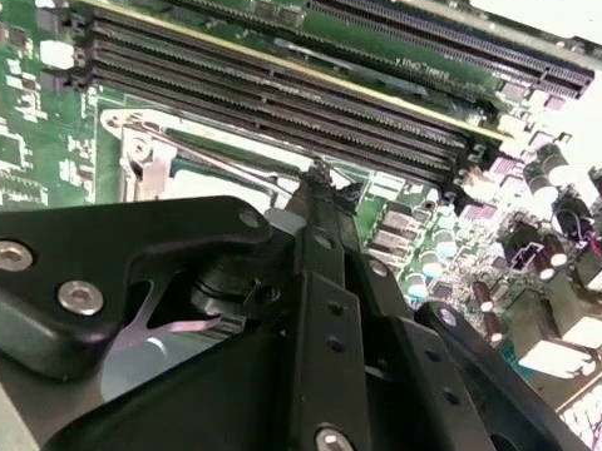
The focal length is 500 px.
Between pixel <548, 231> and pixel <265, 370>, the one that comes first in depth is pixel <265, 370>.
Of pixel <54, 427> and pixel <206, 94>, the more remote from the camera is pixel <206, 94>.
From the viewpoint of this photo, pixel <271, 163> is 0.191 m away.
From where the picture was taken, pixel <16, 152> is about 0.201 m away.
